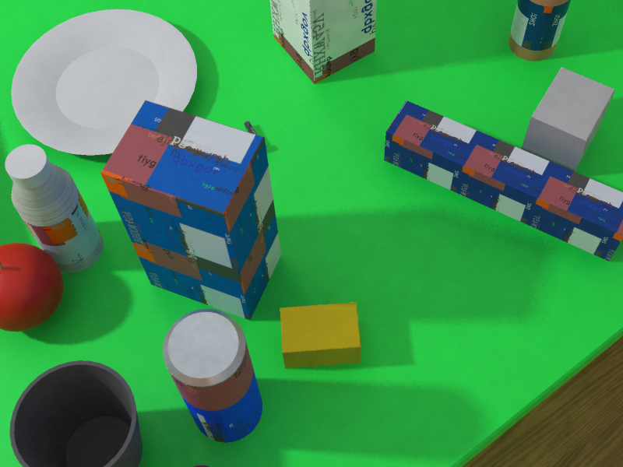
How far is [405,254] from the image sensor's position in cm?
72.2

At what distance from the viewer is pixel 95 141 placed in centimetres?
77.6

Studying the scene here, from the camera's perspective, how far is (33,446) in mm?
597

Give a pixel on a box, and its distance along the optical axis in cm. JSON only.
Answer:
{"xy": [567, 119], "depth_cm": 71.6}

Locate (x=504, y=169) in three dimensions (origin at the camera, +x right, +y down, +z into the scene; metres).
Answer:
(0.158, -0.053, 0.706)

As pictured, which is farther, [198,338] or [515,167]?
[515,167]

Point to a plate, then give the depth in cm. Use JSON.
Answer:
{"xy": [100, 79], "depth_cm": 82.1}

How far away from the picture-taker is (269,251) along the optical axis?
0.686 metres

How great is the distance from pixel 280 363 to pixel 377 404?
8.2 cm

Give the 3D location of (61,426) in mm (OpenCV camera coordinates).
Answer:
(-185, 143, 636)

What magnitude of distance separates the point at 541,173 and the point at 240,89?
29.2 cm

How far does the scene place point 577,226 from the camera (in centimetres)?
69.5

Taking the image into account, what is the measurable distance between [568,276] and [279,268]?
0.779ft

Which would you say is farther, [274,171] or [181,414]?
[274,171]

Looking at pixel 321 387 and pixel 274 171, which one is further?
pixel 274 171

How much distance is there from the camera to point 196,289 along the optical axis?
683 mm

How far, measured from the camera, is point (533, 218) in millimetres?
718

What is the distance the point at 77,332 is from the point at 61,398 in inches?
3.43

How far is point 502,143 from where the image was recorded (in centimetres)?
71.9
